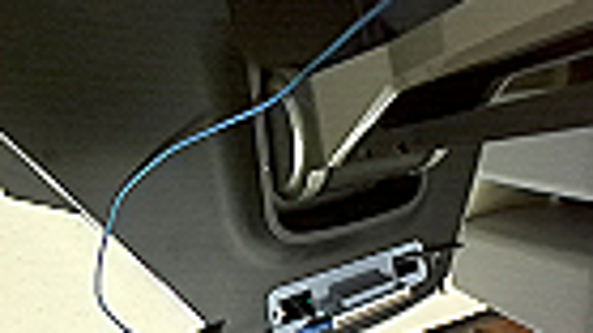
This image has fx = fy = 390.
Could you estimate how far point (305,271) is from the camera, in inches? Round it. The depth of point (305,271) is 16 inches.
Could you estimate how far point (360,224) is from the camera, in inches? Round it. The depth of point (360,224) is 17 inches.
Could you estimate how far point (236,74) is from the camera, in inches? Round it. The depth of point (236,74) is 15 inches.
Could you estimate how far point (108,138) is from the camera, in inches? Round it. The depth of point (108,138) is 13 inches.
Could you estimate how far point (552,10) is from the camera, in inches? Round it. The depth of point (552,10) is 6 inches.
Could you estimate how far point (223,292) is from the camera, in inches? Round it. The depth of point (223,292) is 15 inches.
